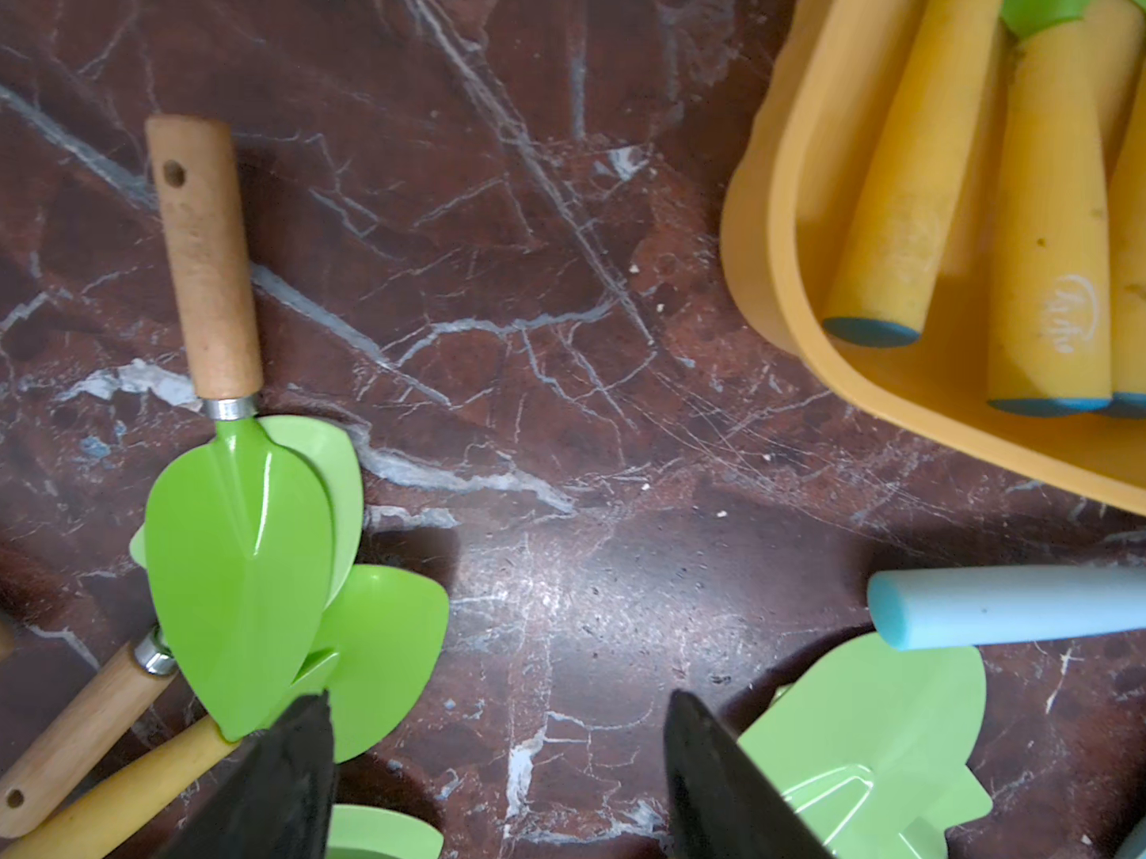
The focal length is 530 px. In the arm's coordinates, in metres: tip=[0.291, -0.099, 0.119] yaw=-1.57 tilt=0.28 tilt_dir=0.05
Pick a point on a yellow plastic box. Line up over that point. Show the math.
Yellow plastic box: at (801, 143)
Going straight down, the gripper lands at: (499, 501)
Offset right in the image ≈ 0.066 m
Offset up in the image ≈ 0.100 m
Image right, in the arm's axes = (cos(yaw), sin(yaw)) = (cos(-1.57), sin(-1.57)) = (0.001, -1.000)
Image up, in the arm's axes = (-sin(yaw), cos(yaw)) = (1.000, 0.001)
Move = offset right * image right + offset up * image up = 0.066 * (0.001, -1.000) + 0.100 * (1.000, 0.001) = (0.100, -0.066) m
Target = tip + move = (0.291, -0.099) + (0.100, -0.066) = (0.391, -0.165) m
Length of the move = sqrt(0.100^2 + (-0.066)^2) = 0.120 m
Lined up before the move (within 0.02 m)? 0.120 >= 0.02, so no
